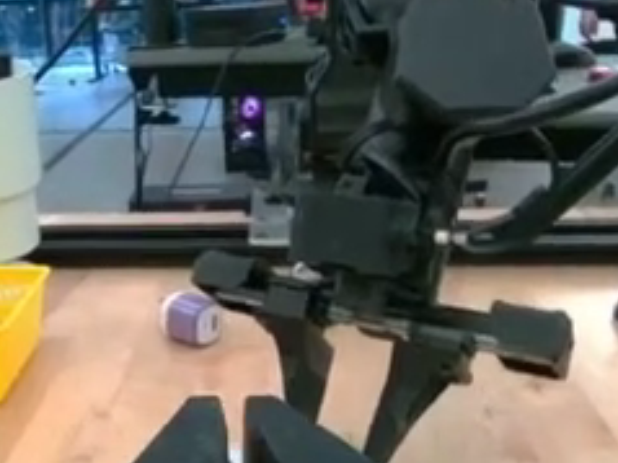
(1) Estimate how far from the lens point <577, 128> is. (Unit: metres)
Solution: 1.004 m
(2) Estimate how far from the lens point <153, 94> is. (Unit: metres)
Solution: 1.153 m
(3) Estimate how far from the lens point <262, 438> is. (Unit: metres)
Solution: 0.093 m
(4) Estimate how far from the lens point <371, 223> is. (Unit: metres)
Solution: 0.362 m
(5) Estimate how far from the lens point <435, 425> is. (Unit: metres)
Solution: 0.485 m
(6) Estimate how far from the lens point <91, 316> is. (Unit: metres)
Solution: 0.627 m
